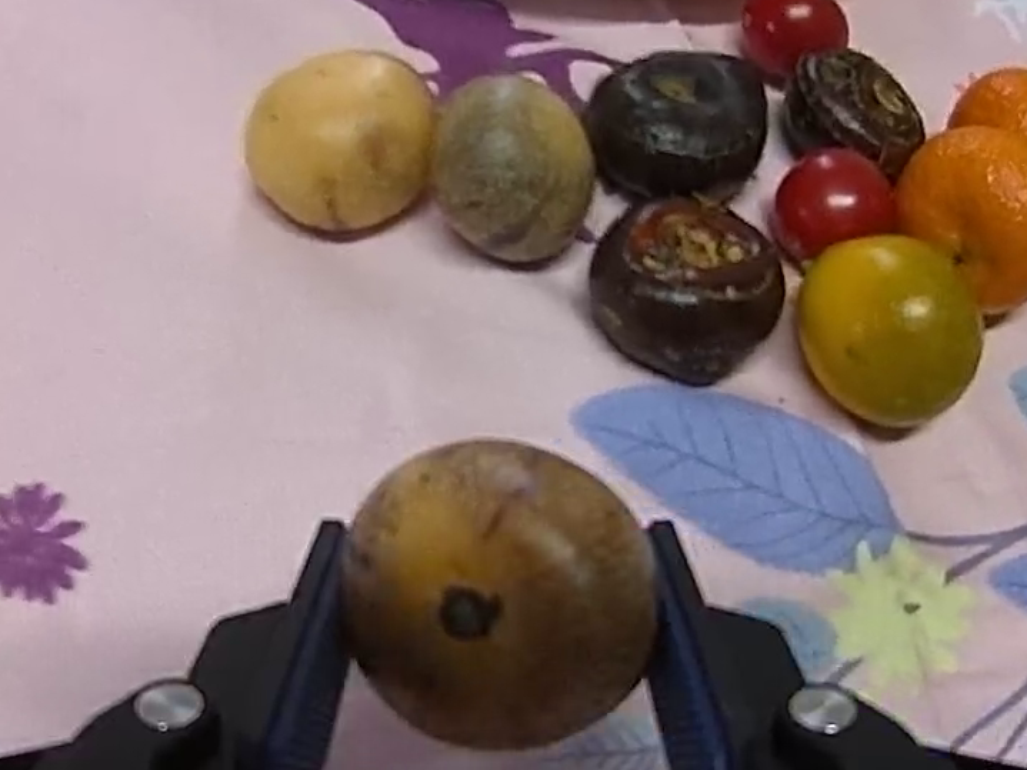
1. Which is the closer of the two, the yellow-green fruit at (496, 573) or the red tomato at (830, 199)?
The yellow-green fruit
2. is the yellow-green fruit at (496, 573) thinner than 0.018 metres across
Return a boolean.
False
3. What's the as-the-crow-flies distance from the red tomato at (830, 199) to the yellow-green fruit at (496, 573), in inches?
~5.3 inches
